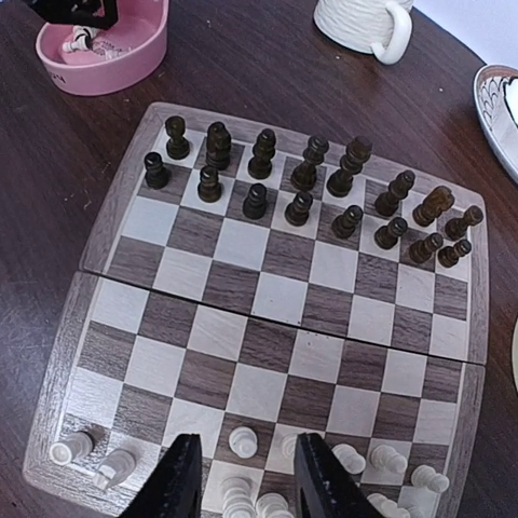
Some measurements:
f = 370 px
[INFO] shift to point the fingers at the white pawn at 425,477: 0.111 m right / 0.109 m down
[INFO] shift to point the fingers at the pink cat-shaped bowl at 147,26: 0.101 m left / 0.176 m up
[INFO] the square wooden chessboard at 212,321 fingertip range: 0.124 m
[INFO] the pink cat-shaped bowl at 147,26 distance along gripper axis: 0.322 m
[INFO] the white pawn at 425,477 approach depth from fingertips: 0.046 m
